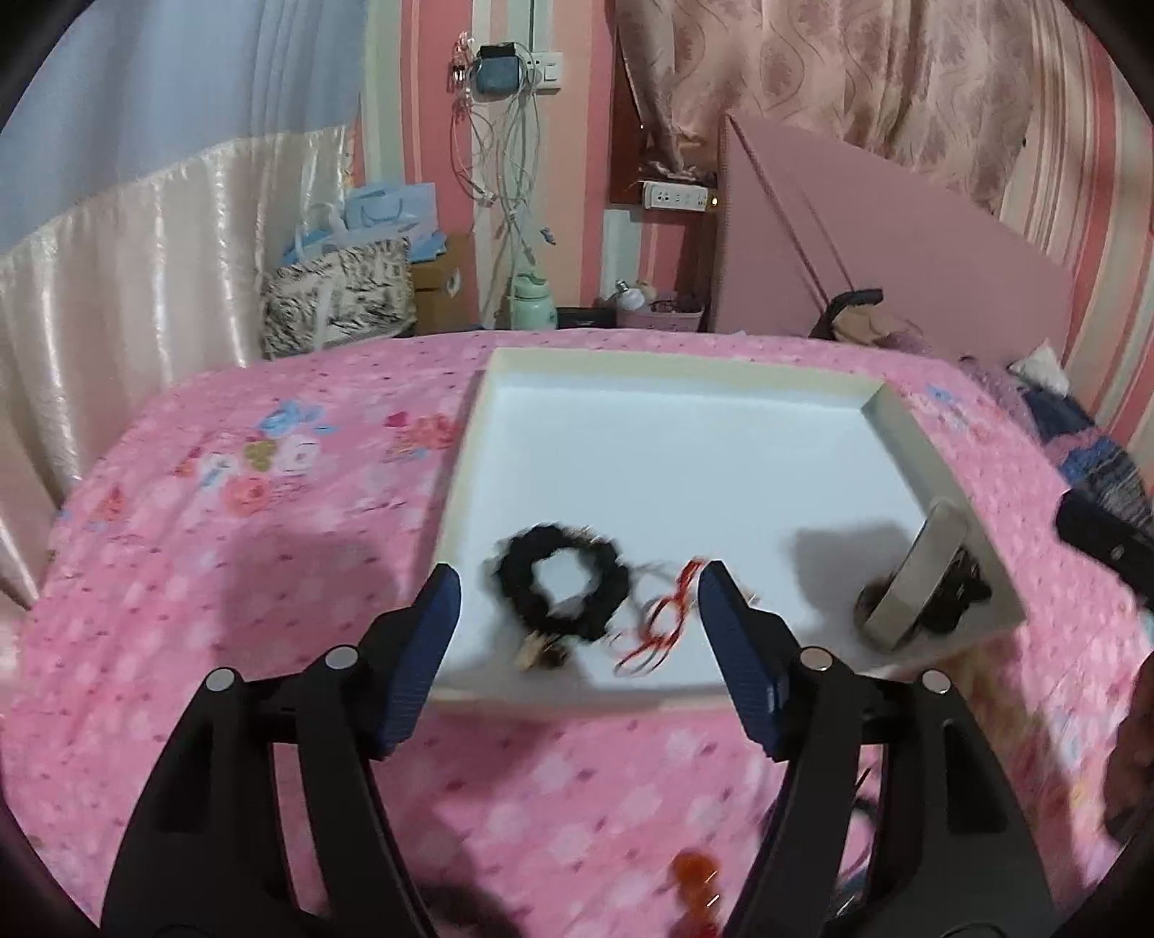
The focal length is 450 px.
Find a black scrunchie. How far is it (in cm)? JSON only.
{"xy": [539, 542], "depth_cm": 20.6}
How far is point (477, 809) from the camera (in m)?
0.129
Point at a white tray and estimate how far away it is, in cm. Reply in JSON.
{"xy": [799, 477], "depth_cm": 27.0}
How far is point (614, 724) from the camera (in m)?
0.159
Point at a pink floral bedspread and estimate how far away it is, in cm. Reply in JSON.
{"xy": [266, 509], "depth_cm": 22.3}
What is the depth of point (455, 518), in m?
0.205
